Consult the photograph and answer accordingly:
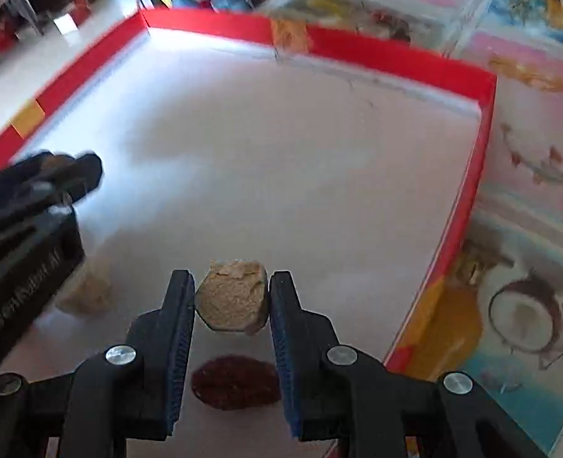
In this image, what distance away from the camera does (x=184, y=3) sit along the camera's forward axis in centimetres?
138.0

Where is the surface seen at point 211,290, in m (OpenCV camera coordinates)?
(-0.021, 0.019, 0.117)

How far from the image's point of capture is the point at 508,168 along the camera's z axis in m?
0.163

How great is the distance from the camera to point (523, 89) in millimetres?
185

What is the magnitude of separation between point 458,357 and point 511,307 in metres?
0.030

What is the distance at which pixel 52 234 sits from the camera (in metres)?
0.093

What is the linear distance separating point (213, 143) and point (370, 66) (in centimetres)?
9.7

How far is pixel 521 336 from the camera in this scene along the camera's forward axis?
123 mm

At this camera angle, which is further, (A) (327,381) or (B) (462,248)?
(B) (462,248)

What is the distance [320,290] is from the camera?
146 millimetres

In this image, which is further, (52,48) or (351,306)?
(52,48)

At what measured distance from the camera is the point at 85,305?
5.75 inches

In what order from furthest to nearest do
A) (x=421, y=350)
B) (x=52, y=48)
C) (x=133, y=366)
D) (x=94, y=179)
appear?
(x=52, y=48), (x=94, y=179), (x=421, y=350), (x=133, y=366)

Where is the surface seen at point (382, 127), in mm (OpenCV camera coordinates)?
(51, -49, 185)

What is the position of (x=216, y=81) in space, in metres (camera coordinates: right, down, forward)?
(-0.039, -0.091, 0.224)

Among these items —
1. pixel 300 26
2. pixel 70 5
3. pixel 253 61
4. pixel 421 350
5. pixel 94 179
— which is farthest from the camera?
pixel 70 5

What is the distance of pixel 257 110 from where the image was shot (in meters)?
0.204

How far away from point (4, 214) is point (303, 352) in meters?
0.097

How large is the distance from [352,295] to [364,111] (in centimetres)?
10.0

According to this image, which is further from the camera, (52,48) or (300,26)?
(52,48)

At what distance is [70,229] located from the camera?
101 millimetres

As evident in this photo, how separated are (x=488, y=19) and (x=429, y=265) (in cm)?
20.8

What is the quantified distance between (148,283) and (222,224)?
42 millimetres
